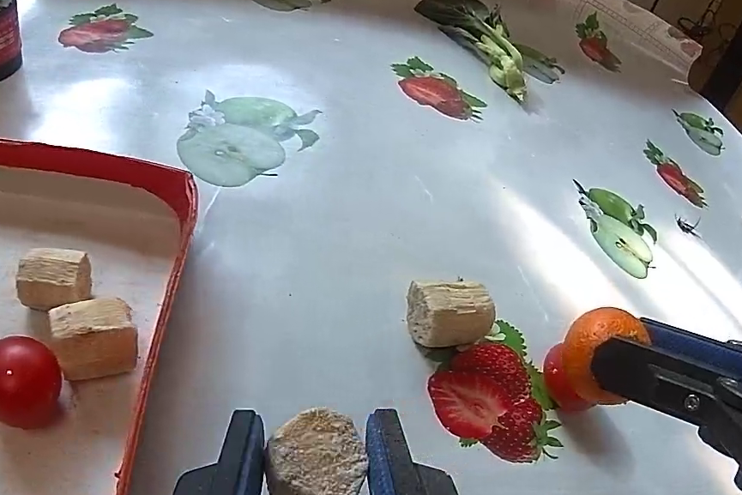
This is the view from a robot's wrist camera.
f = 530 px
> In a depth image where larger numbers mean farther from the camera, which would have the larger value, the round beige chunk or the beige block at pixel (x=451, y=312)?
the beige block
> Consider two claims. First: the round beige chunk is farther from the lens than the beige block at pixel (x=451, y=312). Second: the beige block at pixel (x=451, y=312) is farther from the lens than the round beige chunk. Which one is wrong, the first claim or the second claim?
the first claim
> Suppose the picture is drawn on a screen starting at its top row. Which shows up first, the tomato at pixel (x=18, y=381) or the round beige chunk?
the tomato
> Shove the beige block at pixel (x=451, y=312) away from the round beige chunk: does it go right or left in this picture?
right
> Ranked by vertical place in the image, with rank 1 nearest the top edge, which of the round beige chunk or the beige block at pixel (x=451, y=312) has the higher-numbered rank?
the round beige chunk
> Is this statement true or false: the round beige chunk is not to the left of the beige block at pixel (x=451, y=312)?
false
